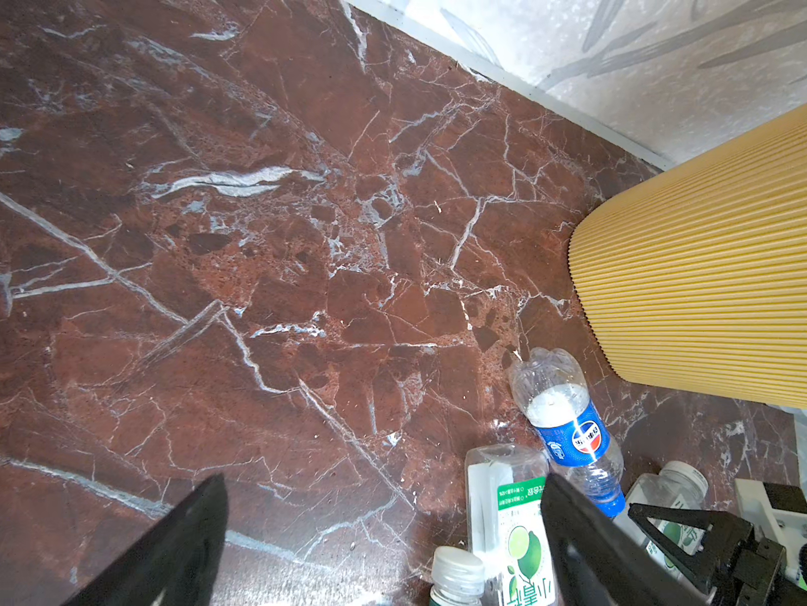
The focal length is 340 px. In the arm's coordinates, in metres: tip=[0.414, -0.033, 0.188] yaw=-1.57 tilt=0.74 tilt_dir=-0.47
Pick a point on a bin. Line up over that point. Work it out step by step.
Bin: pixel (740, 263)
Where the gripper would land: (288, 416)
Gap right in the picture ≈ 0.302 m
Gap up in the picture ≈ 0.104 m
Picture right, in the arm's axes = (cos(yaw), sin(yaw)) = (cos(-1.57), sin(-1.57)) = (0.001, -1.000)
Picture up, in the arm's axes = (-sin(yaw), cos(yaw)) = (1.000, 0.001)
Move = gap right × picture right + gap up × picture up = 0.302 × (0.001, -1.000) + 0.104 × (1.000, 0.001) = (0.104, -0.302) m
Target = tip + move = (0.414, -0.033) + (0.104, -0.302) = (0.518, -0.335) m
Length of the move = √(0.104² + (-0.302)²) = 0.319 m
Lined up already (within 0.02 m)? 0.319 ≥ 0.02, so no
